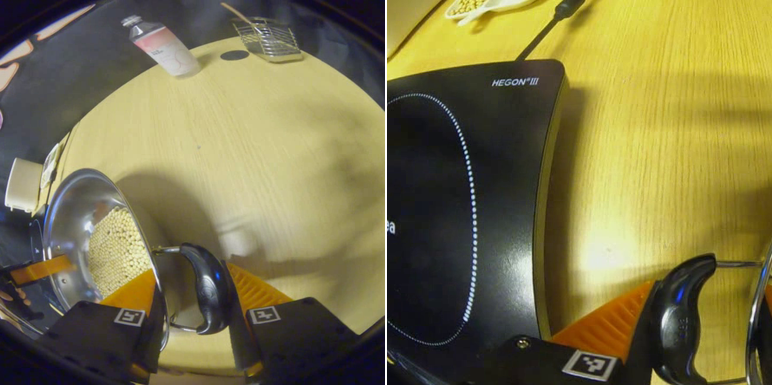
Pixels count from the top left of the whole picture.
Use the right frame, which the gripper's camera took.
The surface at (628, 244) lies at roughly 0.177 m from the camera.
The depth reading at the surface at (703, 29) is 0.198 m.
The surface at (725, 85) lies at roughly 0.182 m from the camera.
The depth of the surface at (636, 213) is 0.180 m.
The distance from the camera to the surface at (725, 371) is 0.144 m.
